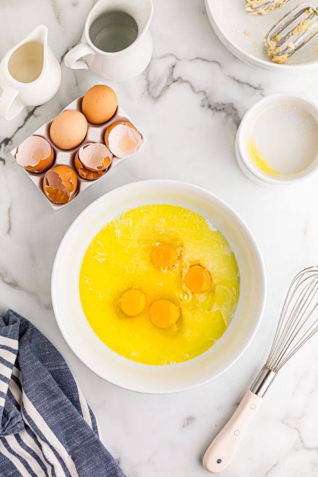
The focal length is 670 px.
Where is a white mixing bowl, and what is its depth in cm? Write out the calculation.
Position in the image: (123, 364)
Edges: (51, 290), (265, 288)
Span in the image = sqrt((265 - 51)**2 + (290 - 288)**2) = 214 px
Physical span ~ 26.3 cm
Distance = focal length * physical span / span in the image = 670 * 26.3 / 214 = 82.3 cm
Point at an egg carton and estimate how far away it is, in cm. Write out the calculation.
Position in the image: (71, 153)
Edges: (37, 186), (122, 109)
Span in the image = sqrt((122 - 37)**2 + (186 - 109)**2) = 115 px
Physical span ~ 14.0 cm
Distance = focal length * physical span / span in the image = 670 * 14.0 / 115 = 81.6 cm
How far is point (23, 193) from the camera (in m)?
0.856
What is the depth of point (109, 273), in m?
0.846
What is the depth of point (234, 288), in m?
0.846
